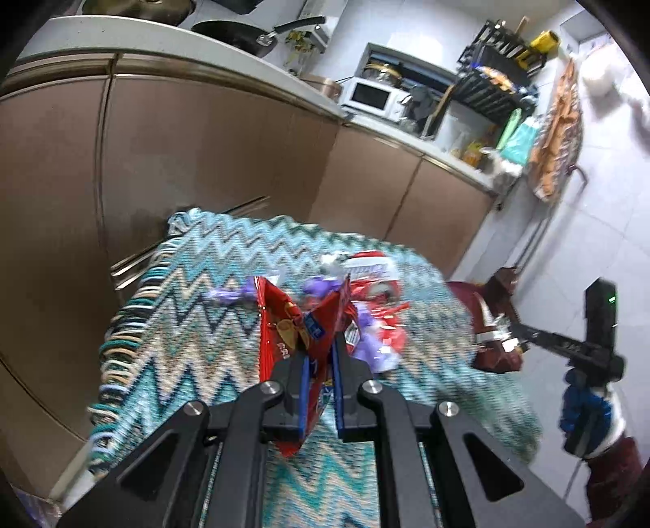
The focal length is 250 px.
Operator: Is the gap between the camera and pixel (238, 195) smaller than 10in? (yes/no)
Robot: no
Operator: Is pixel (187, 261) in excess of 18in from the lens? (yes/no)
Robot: no
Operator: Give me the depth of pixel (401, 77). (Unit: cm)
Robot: 136.2
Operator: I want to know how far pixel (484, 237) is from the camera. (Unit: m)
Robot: 1.070
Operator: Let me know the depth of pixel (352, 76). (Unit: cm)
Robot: 138.5
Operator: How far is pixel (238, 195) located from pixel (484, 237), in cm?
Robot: 114.2
